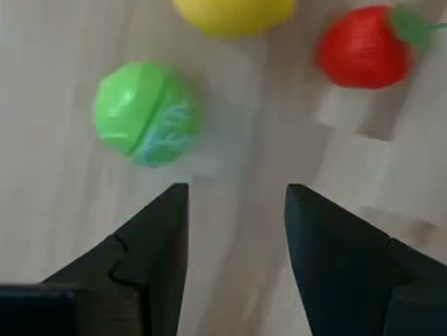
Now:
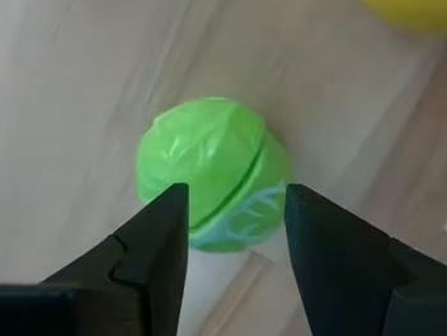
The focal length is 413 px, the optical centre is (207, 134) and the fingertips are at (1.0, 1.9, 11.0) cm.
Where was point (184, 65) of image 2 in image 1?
[114, 48]
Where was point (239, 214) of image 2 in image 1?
[161, 126]
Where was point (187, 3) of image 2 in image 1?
[107, 10]
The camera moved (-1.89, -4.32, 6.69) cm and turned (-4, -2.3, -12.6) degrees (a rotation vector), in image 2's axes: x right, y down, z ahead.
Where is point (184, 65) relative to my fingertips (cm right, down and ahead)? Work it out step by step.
In image 1: (114, 48)
Lens distortion: small
Corrected for the turn = (114, 48) rotated by (4, 2.3, 12.6) degrees = (154, 2)
Disparity in y = 2 − 65 = -63 px
Pixels from centre = 2 − 134 = -132 px
Depth = (focal length × move down − pixels from centre × move ahead) ÷ disparity = (413 × (-4.32) − (-132) × 6.69) ÷ (-63) = (-1784.16 − (-883.08)) ÷ (-63) = -901.08 ÷ (-63) = 14.3 cm
Right of the camera = (x − centre x) × depth ÷ focal length = (184 − 207) × 14.3 ÷ 413 = -0.8 cm
Down from the camera = (y − centre y) × depth ÷ focal length = (65 − 134) × 14.3 ÷ 413 = -2.4 cm
Offset = (right, down, depth) − fingertips = (-0.8, -2.4, 14.3) − (1.0, 1.9, 11.0) = (-1.8, -4.3, 3.3) cm
Between the fingers? no
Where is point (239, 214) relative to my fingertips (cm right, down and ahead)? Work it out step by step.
In image 1: (161, 126)
Lens distortion: small
Corrected for the turn = (161, 126) rotated by (4, 2.3, 12.6) degrees = (183, 89)
Disparity in y = 89 − 214 = -125 px
Pixels from centre = 89 − 134 = -45 px
Depth = (focal length × move down − pixels from centre × move ahead) ÷ disparity = (413 × (-4.32) − (-45) × 6.69) ÷ (-125) = (-1784.16 − (-301.05)) ÷ (-125) = -1483.11 ÷ (-125) = 11.9 cm
Right of the camera = (x − centre x) × depth ÷ focal length = (239 − 207) × 11.9 ÷ 413 = 0.9 cm
Down from the camera = (y − centre y) × depth ÷ focal length = (214 − 134) × 11.9 ÷ 413 = 2.3 cm
Offset = (right, down, depth) − fingertips = (0.9, 2.3, 11.9) − (1.0, 1.9, 11.0) = (-0.1, 0.4, 0.9) cm
Between the fingers? maybe
